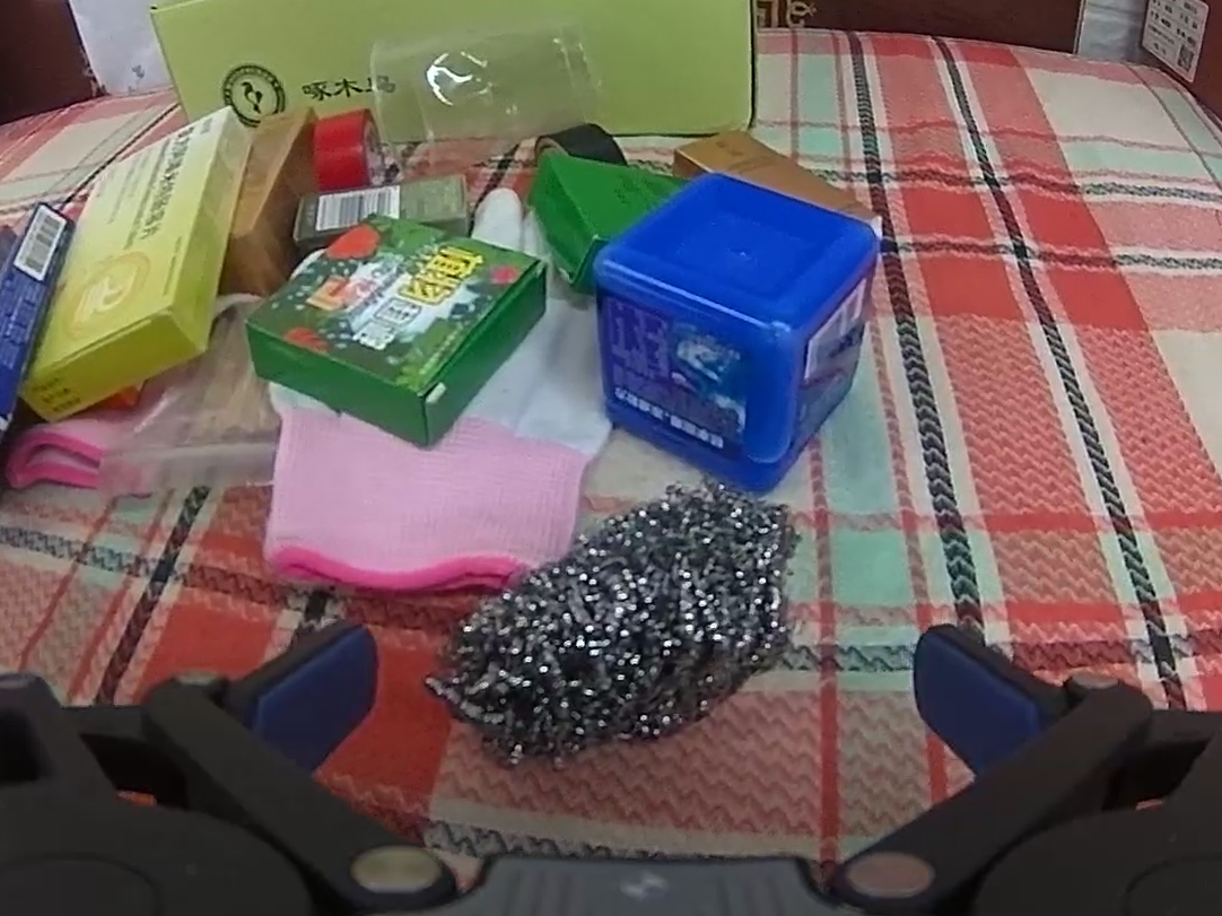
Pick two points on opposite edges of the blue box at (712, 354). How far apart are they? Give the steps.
True span ≈ 7.2 cm
Edges: (679, 455), (768, 190)
Span in pixels = √((768 − 679)² + (455 − 190)²) = 280 px
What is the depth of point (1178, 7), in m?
0.374
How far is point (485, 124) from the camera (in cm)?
29.3
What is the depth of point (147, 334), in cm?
20.3
